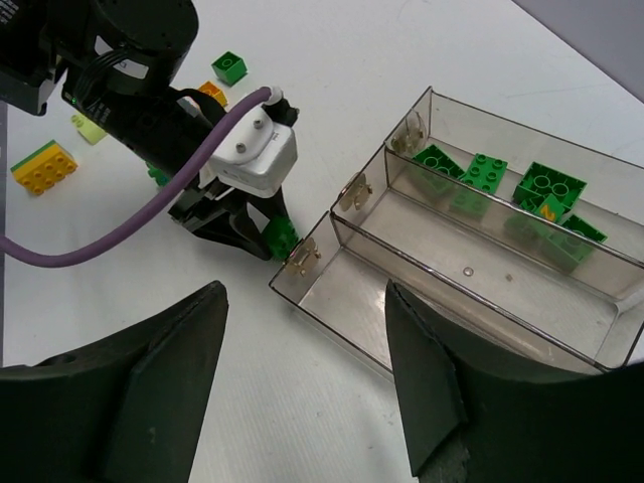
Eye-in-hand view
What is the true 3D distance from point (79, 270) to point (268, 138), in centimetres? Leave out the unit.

32.7

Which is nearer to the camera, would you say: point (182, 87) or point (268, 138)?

point (268, 138)

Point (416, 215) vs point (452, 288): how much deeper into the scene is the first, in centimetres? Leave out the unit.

8.8

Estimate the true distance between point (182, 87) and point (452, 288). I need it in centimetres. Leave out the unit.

46.0

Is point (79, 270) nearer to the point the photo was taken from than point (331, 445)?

No

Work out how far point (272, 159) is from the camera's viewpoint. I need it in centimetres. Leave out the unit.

22.7

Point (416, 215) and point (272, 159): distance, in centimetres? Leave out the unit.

19.7

